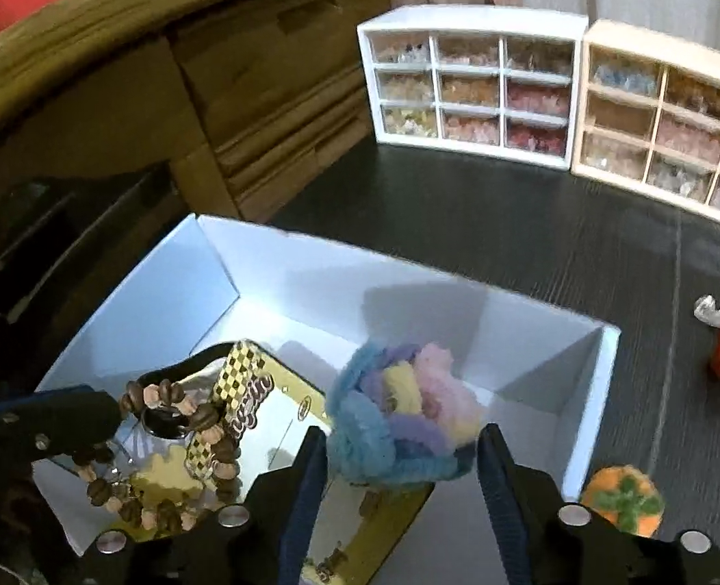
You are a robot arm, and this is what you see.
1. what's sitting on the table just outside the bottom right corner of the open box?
a small orange item with a green top
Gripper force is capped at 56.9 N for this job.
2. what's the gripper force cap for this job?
The gripper force is capped at 56.9 N.
3. Depth of the spot at (305, 299) from the viewer?
221 mm.
4. What's the distance to the white box seen at (598, 409) from the camera position?
105 mm.
5. please estimate depth for the spot at (508, 124)
314 mm.
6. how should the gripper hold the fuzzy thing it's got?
Use a light, steady grip so the soft fuzzy material doesn't get crushed.
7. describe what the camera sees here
A black gripper holds a fuzzy pastel item over an open pale box containing a beaded loop and a printed card, with small multi-compartment drawer units behind it on a dark table.
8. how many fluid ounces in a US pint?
16 fluid ounces
9. What depth does the camera see the fuzzy pastel flower seen at (403, 419) at?
102 mm.
